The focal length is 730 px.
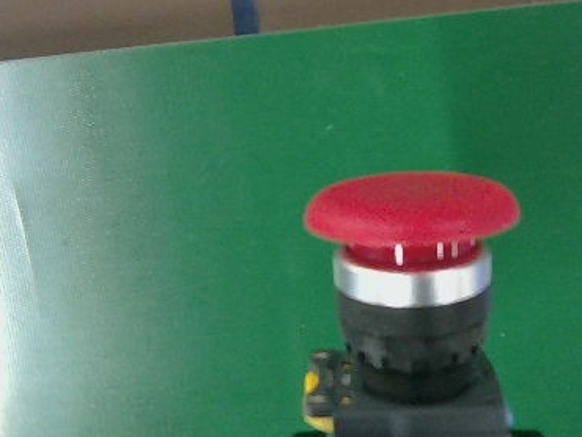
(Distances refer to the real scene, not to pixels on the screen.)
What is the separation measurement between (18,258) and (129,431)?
2.65 inches

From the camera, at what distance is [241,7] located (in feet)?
0.942

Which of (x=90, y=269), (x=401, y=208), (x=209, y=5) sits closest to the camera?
(x=401, y=208)

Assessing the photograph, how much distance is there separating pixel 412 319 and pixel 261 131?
4.12 inches

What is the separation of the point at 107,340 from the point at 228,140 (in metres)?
0.077

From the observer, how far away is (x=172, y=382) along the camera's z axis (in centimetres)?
24.6

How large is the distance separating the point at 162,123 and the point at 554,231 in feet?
0.427

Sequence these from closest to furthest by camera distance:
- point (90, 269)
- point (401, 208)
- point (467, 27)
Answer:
point (401, 208)
point (467, 27)
point (90, 269)

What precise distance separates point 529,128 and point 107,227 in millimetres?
137

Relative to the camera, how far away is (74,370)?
0.246 m

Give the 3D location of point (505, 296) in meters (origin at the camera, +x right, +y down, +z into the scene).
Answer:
(0.071, 0.026, 0.237)

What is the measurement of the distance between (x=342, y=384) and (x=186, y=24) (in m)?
0.183

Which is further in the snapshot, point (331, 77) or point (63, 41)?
point (63, 41)

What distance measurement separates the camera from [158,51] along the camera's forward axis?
0.224 meters

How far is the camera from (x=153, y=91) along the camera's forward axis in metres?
0.227

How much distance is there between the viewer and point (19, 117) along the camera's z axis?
0.230 metres

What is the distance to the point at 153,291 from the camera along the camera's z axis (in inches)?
9.47

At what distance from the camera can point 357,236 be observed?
140mm

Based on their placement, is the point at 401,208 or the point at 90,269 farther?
the point at 90,269

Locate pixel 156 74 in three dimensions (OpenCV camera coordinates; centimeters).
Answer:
(-4.1, -4.4, 22.6)

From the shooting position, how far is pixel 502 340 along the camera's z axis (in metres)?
0.239

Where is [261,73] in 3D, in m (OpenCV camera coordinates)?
(-0.009, -0.045, 0.225)

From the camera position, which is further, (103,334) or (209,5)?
(209,5)
